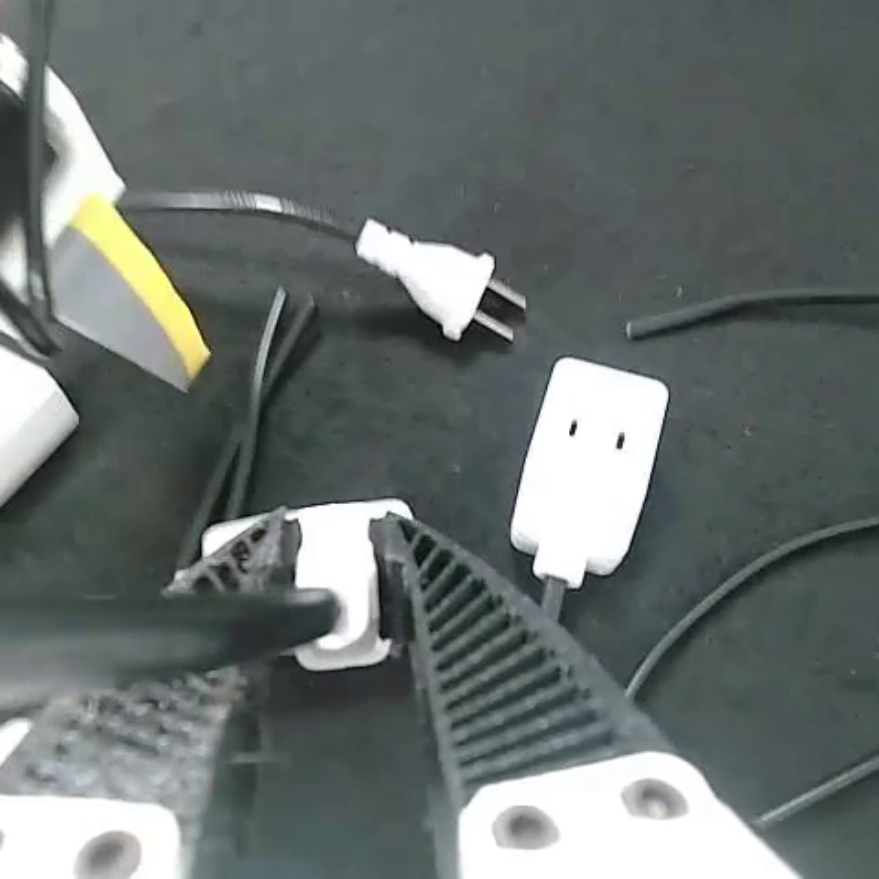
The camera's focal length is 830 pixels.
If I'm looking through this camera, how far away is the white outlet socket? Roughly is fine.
20 centimeters

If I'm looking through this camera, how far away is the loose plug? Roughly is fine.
24 centimeters

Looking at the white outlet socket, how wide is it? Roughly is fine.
3 centimeters

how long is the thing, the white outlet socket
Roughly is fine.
6 centimeters

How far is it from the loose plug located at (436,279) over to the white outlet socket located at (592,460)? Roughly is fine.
7 centimeters

